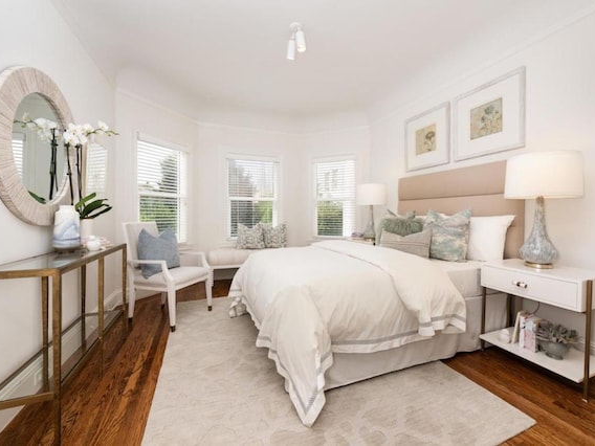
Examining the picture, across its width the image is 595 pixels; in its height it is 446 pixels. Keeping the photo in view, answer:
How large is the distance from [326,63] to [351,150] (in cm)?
175

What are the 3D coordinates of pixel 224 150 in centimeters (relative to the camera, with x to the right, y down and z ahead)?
(-120, -120, 472)

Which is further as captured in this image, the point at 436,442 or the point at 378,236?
the point at 378,236

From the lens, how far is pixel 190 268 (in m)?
3.17

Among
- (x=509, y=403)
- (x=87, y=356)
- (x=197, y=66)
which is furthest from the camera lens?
(x=197, y=66)

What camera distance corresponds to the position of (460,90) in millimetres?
3012

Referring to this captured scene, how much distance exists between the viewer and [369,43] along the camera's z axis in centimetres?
286

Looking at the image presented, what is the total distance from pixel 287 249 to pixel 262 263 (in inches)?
19.7

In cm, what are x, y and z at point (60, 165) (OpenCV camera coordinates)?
(-170, -41, 209)

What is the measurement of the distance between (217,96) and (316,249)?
289 centimetres

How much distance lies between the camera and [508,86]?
8.30 feet

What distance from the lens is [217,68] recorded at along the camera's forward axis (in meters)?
3.41

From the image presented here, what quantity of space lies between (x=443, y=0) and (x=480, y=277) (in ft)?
7.37

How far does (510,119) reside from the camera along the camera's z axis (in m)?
2.52

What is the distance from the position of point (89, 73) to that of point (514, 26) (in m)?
3.83

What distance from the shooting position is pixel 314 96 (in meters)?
4.17

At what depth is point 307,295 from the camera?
5.33 feet

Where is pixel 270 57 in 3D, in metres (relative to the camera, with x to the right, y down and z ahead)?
(-0.29, -1.84, 3.14)

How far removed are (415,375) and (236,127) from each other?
4.32 meters

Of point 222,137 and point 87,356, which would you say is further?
point 222,137

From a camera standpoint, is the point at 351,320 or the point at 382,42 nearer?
the point at 351,320

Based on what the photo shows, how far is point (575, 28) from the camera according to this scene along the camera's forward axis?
2.05 m

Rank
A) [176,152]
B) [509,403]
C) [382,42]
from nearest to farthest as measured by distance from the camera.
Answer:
1. [509,403]
2. [382,42]
3. [176,152]
